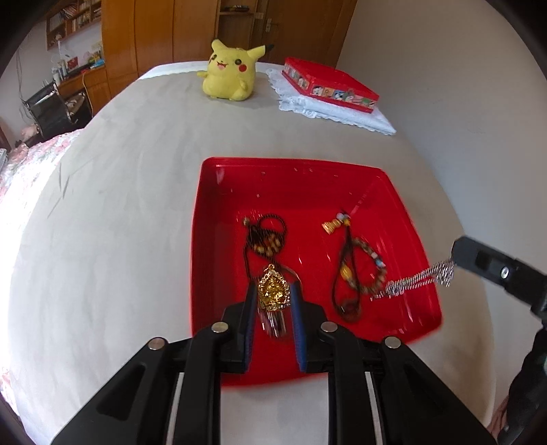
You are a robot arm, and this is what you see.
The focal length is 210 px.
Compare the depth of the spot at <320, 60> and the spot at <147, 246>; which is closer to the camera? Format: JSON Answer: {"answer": "spot at <147, 246>"}
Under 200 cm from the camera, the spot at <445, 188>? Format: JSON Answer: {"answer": true}
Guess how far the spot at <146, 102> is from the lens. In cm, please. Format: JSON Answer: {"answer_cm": 40.1}
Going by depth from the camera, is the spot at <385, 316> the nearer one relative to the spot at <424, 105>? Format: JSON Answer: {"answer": true}
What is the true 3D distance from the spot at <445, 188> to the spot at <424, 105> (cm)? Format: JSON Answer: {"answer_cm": 53.3}
